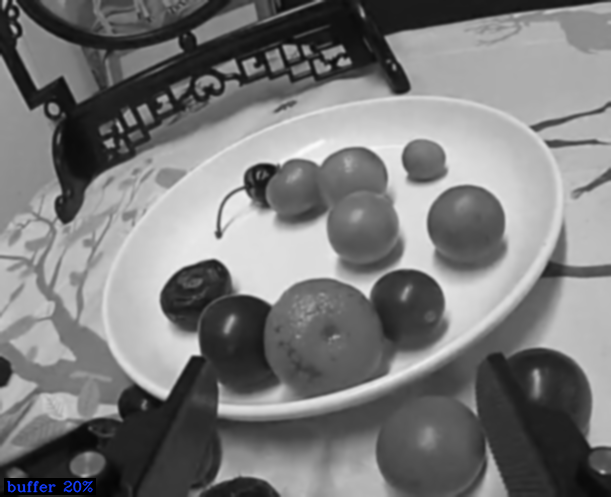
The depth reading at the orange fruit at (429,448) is 142 millimeters.
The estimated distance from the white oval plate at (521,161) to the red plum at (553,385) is 147 millimeters.
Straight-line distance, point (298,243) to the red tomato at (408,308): 114 millimeters.
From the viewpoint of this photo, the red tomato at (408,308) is 189 millimeters away.
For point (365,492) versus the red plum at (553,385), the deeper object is point (365,492).
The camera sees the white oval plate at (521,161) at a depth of 248 millimeters.
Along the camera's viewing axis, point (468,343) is 162 millimeters out.
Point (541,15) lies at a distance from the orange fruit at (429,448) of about 528 millimeters.
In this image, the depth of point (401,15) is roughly 1072 millimeters.
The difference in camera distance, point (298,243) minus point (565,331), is 107 millimeters.
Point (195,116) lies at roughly 582 millimeters from the camera.
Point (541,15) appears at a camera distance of 485 millimeters.
